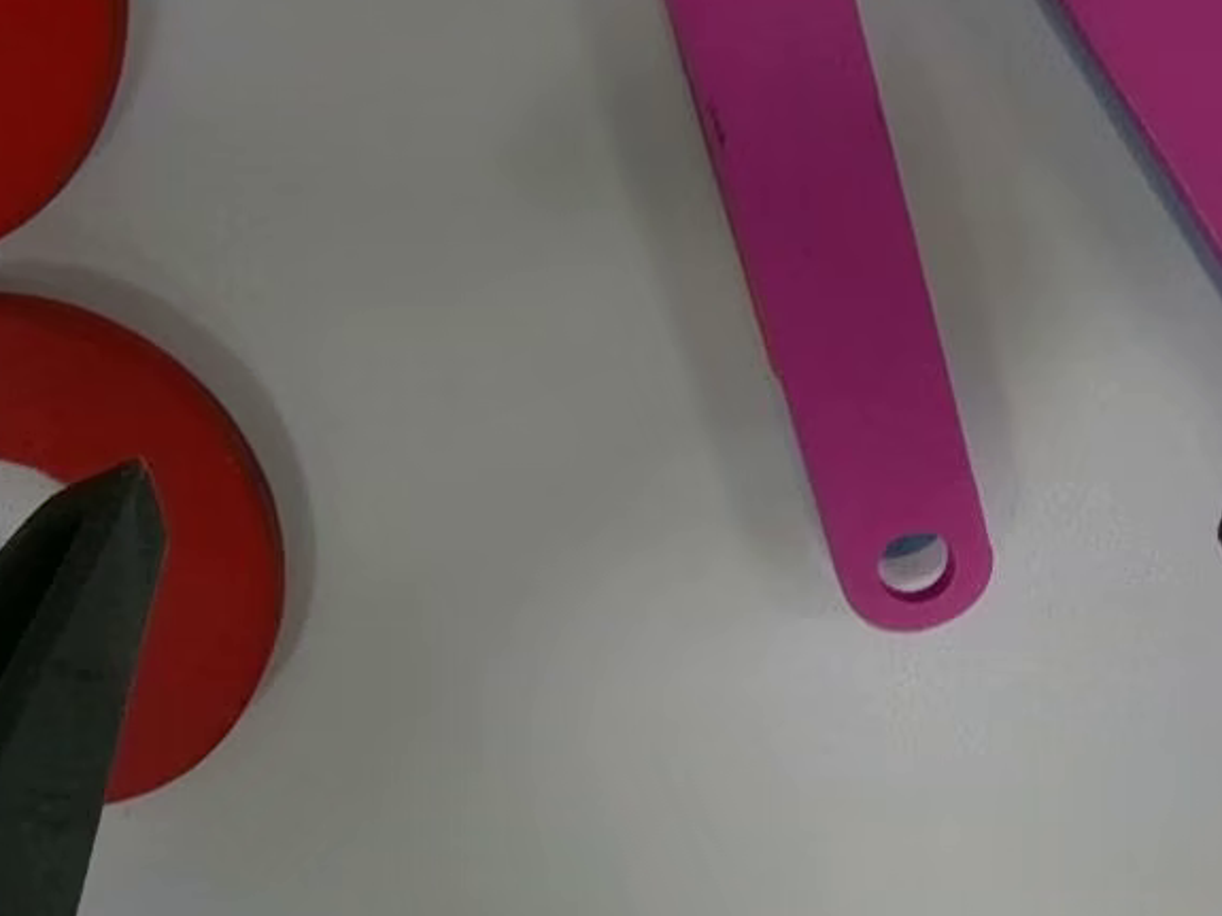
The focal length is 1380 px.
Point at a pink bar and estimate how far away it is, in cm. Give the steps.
Location: (844, 351)
Opposite edges: (732, 225), (898, 181)
Apparent size = √((898 − 732)² + (225 − 181)²) = 172 px
Real size ≈ 2.0 cm
Depth = focal length × real size ÷ apparent size = 1380 × 2.0 ÷ 172 = 16.0 cm
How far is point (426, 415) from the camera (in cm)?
18.0
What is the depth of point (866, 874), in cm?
20.3
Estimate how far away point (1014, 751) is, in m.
0.196
